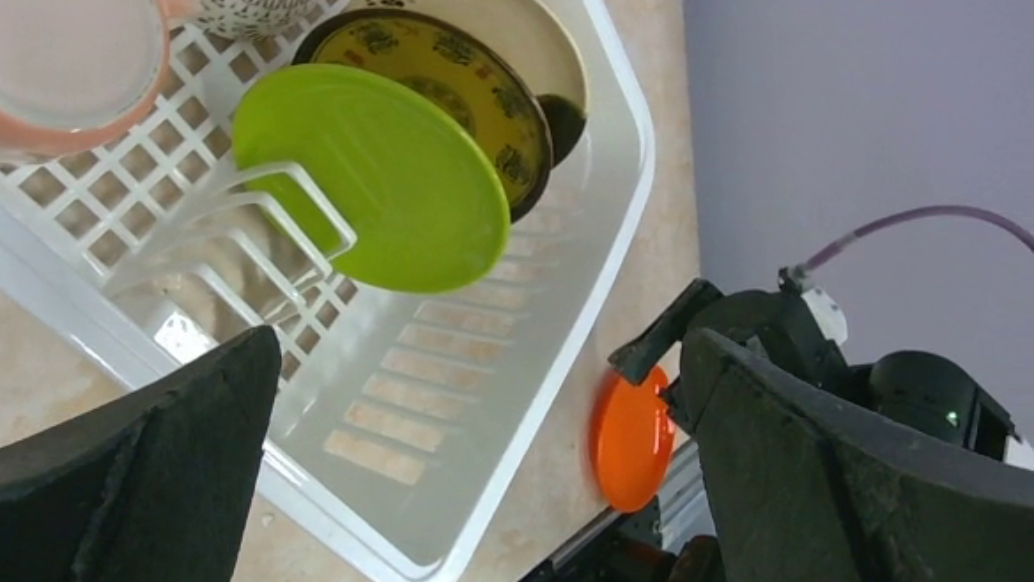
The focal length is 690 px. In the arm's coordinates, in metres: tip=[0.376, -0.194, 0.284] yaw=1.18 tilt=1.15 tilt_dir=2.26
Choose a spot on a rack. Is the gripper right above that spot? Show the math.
Rack: at (636, 186)
Spot straight below the gripper: (131, 325)
Gap right in the picture ≈ 0.264 m
Gap up in the picture ≈ 0.082 m
Picture right, in the arm's axes = (cos(yaw), sin(yaw)) = (cos(1.18), sin(1.18)) = (0.381, 0.925)
Picture up, in the arm's axes = (-sin(yaw), cos(yaw)) = (-0.925, 0.381)
Move = gap right * picture right + gap up * picture up = 0.264 * (0.381, 0.925) + 0.082 * (-0.925, 0.381) = (0.025, 0.275) m
New position = tip + move = (0.376, -0.194) + (0.025, 0.275) = (0.401, 0.081) m
Distance to move = sqrt(0.025^2 + 0.275^2) = 0.276 m
Lined up (within 0.02 m)? 0.276 >= 0.02, so no
